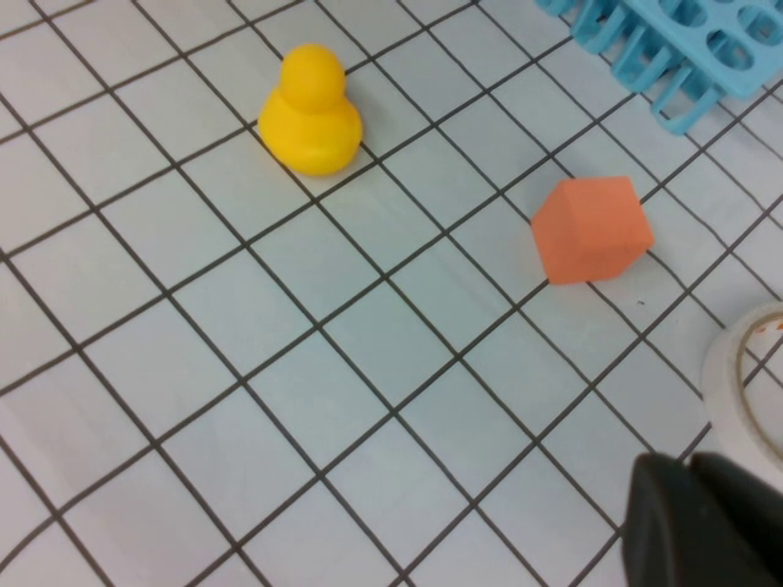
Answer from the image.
Input: After turning the image 90 degrees counterclockwise, is the yellow duck below or above the orange block at <591, 226>?
Output: Below.
Input: If you had to point to where the orange block at <591, 226> isn't, would you point left or right of centre?
Output: Left.
Input: Discarding the one that sits higher in the picture, which of the yellow duck or the orange block at <591, 226> is kept?
Output: The orange block.
Input: Does the part of the blue rack at <713, 49> fall inside the left half of the frame?
Output: No.
Input: With a dark bar growing down from the image's top, would the orange block at <591, 226> stay uncovered longer than the yellow duck?
Output: Yes.
Input: Hooking the blue rack at <713, 49> and towing it rightward across the picture would take it which way, toward the centre or away from the centre?
Output: Away from the centre.
